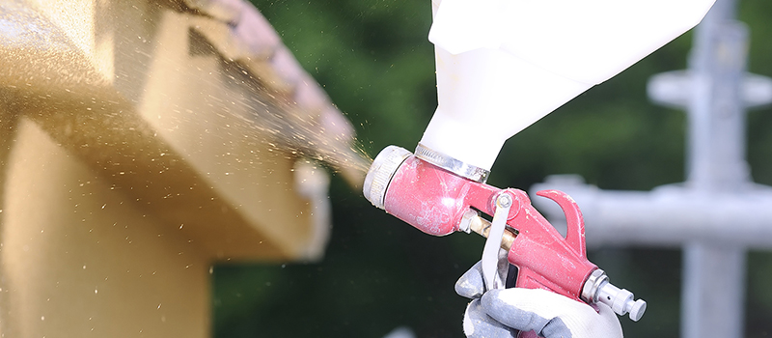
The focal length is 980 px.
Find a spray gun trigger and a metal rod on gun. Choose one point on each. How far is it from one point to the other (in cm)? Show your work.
Spray gun trigger: at (495, 240), depth ≈ 73.0 cm
Metal rod on gun: at (485, 230), depth ≈ 74.9 cm
Difference across the image ≈ 0.9 cm
Depth difference = 74.9 - 73.0 = 1.9 cm
Total distance = √(difference across the image² + depth difference²) = √(0.9² + 1.9²) = 2.1 cm
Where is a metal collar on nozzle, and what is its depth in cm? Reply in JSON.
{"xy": [452, 164], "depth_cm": 73.8}
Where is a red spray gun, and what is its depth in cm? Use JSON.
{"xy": [509, 229], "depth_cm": 75.1}
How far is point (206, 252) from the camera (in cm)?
97.9
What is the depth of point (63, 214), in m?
0.755
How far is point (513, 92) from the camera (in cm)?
70.5
